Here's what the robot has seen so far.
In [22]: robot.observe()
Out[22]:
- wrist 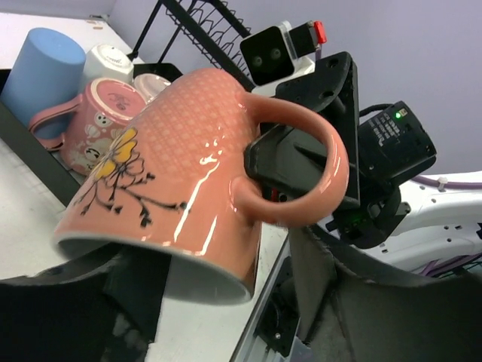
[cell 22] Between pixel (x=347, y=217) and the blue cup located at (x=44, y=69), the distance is 376 mm.
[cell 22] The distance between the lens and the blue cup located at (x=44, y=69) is 336 mm.
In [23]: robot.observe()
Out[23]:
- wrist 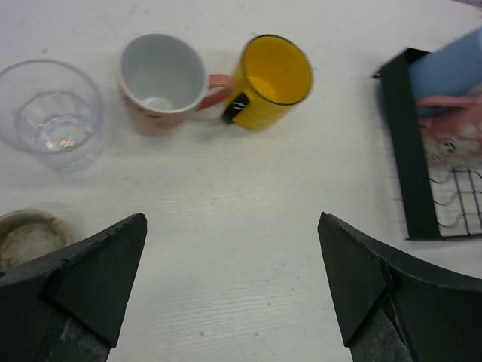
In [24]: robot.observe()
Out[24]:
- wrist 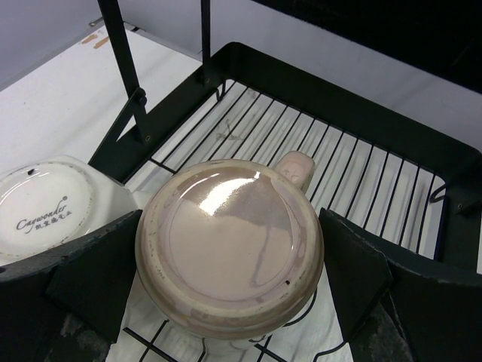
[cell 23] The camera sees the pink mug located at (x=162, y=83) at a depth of 307 mm.
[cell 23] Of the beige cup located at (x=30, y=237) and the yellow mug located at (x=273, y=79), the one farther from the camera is the yellow mug.
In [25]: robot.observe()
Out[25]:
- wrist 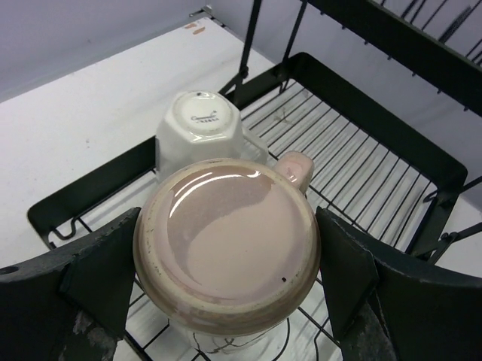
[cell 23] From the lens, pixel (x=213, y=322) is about 329 mm away.
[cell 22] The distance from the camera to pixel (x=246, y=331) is 468 mm.
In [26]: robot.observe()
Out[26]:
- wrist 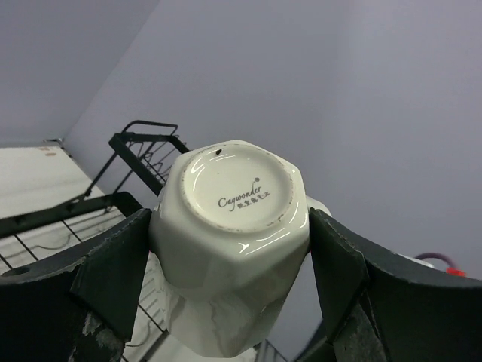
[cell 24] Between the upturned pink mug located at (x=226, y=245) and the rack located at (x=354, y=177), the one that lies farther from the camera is the rack.
